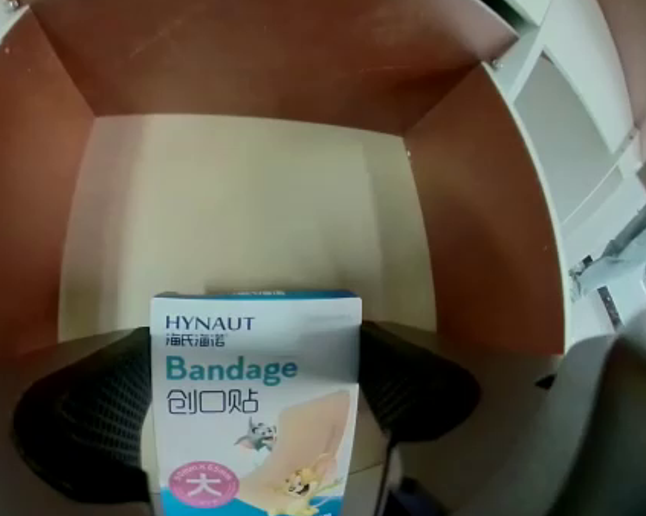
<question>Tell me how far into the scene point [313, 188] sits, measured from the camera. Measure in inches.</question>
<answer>6.4</answer>
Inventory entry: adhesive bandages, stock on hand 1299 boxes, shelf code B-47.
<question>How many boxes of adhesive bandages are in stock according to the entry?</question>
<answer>1299 boxes</answer>
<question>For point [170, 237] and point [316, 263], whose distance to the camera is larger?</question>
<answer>point [316, 263]</answer>
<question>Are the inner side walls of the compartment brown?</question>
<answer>Yes, the inner side walls are reddish brown.</answer>
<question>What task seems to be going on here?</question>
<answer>Moving a small box into or out of a compartment.</answer>
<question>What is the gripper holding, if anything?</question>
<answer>It is holding a HYNAUT bandage box between its two black fingers.</answer>
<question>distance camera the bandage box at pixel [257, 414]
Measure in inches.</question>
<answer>3.6</answer>
